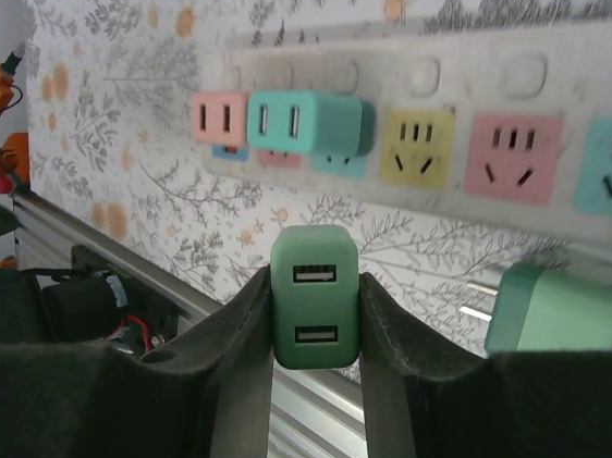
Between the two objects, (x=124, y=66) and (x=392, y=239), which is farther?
(x=124, y=66)

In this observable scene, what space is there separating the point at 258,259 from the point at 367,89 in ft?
0.51

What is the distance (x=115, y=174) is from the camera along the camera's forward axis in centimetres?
43.3

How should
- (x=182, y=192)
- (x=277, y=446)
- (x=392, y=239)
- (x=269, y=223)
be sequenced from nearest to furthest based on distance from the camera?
(x=277, y=446) < (x=392, y=239) < (x=269, y=223) < (x=182, y=192)

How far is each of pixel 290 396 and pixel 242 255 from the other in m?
0.24

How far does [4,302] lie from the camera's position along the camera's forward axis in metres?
0.35

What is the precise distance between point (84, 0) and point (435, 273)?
43.3 cm

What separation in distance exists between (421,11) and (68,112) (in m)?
0.42

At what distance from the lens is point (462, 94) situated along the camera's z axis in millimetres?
174

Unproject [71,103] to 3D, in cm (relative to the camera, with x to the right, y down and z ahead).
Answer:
(-25.7, -13.8, 47.6)

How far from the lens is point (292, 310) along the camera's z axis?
4.14 inches

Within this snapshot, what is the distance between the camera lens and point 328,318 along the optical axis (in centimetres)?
12.4

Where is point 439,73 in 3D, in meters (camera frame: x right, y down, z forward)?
(0.057, -0.066, 0.179)

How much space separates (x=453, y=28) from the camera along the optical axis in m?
0.20

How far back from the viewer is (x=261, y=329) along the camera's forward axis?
93 mm

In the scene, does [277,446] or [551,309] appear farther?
[551,309]

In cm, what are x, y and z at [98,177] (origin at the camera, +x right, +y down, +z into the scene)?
(-21.8, -5.4, 45.8)

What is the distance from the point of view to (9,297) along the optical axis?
1.167 feet

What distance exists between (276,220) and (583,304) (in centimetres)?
19.0

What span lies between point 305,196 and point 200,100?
9.2 cm

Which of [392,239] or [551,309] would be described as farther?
[392,239]

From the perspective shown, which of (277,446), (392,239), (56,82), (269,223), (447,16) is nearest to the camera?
(277,446)

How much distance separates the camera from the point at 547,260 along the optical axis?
0.618 ft
